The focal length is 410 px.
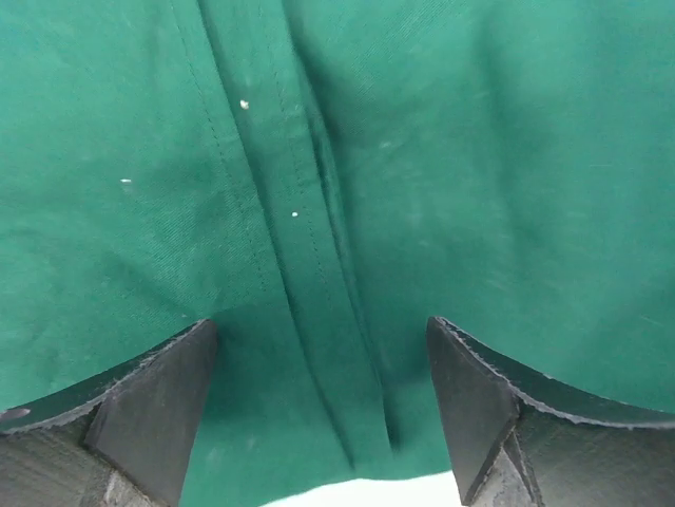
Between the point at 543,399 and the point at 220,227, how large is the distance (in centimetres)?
11.3

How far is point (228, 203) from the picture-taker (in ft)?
0.471

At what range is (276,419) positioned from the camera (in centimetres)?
16.3

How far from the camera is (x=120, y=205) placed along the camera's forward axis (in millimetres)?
142

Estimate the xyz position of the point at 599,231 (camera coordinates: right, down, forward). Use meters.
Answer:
(0.101, -0.010, 0.161)

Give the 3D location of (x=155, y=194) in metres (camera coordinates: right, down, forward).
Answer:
(-0.065, -0.021, 0.142)

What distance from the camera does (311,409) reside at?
16.6cm

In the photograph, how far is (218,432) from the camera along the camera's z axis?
0.158 meters

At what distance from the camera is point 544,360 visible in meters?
0.169

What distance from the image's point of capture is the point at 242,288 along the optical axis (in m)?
0.150

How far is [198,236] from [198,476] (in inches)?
3.66

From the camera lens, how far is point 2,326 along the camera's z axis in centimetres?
14.5

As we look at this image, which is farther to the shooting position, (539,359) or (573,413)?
(539,359)

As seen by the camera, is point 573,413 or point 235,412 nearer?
point 573,413

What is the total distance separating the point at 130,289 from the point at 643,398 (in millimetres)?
215

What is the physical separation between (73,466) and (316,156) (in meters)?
0.111

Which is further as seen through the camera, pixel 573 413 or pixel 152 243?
pixel 152 243

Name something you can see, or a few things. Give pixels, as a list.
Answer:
- cloth (474,160)
